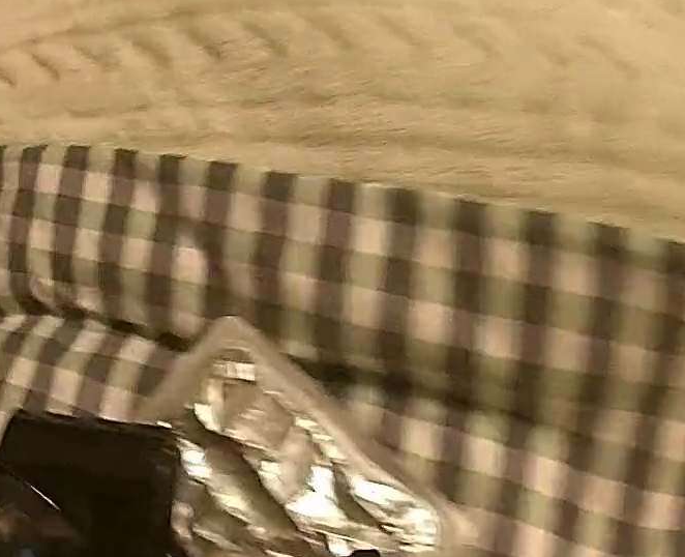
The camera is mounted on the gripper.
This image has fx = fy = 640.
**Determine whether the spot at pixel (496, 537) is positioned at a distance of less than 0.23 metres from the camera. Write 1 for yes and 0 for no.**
1

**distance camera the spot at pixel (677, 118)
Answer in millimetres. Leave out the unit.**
179

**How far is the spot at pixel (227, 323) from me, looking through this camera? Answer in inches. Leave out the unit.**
7.2

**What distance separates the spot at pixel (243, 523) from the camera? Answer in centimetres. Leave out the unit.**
15.8

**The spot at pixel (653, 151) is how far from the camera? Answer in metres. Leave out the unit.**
0.177

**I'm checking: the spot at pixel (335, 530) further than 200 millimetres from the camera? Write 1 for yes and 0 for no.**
0

